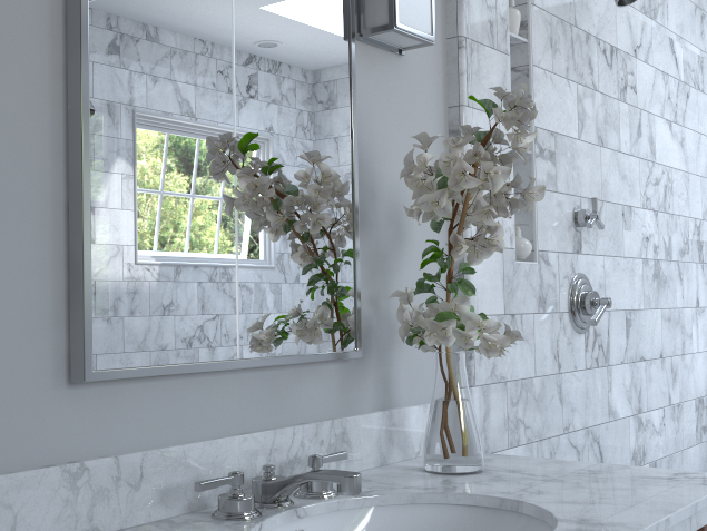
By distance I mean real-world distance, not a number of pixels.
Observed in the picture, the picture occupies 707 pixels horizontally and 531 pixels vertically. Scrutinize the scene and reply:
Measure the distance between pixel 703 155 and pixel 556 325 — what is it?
1748 mm

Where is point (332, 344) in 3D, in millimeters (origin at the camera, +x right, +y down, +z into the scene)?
(-41, 150, 1873)

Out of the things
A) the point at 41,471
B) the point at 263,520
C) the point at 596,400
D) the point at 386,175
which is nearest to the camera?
the point at 41,471

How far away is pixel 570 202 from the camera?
5511 millimetres

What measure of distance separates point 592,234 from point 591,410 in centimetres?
100

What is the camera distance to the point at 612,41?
19.9ft

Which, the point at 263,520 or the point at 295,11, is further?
the point at 295,11

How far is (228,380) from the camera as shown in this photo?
1670mm

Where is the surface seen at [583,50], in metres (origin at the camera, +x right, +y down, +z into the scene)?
(1.36, -1.27, 5.97)

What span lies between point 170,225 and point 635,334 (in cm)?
419

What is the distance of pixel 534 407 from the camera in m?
4.94

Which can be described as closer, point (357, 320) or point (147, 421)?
point (147, 421)

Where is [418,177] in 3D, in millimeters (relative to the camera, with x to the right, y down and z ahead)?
(124, -170, 1922)

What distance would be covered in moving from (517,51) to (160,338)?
4.84m

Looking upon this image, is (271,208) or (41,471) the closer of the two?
(41,471)

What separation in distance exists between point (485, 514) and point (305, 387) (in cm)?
40

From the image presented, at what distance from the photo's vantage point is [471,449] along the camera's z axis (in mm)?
1905

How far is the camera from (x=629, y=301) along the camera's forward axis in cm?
538

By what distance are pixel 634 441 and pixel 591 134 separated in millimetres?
1770

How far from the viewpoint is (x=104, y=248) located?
1.42m

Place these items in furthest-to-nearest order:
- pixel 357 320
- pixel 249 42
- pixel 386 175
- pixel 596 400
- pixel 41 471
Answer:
pixel 596 400
pixel 386 175
pixel 357 320
pixel 249 42
pixel 41 471

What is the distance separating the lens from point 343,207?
75.6 inches

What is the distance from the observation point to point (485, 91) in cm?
577
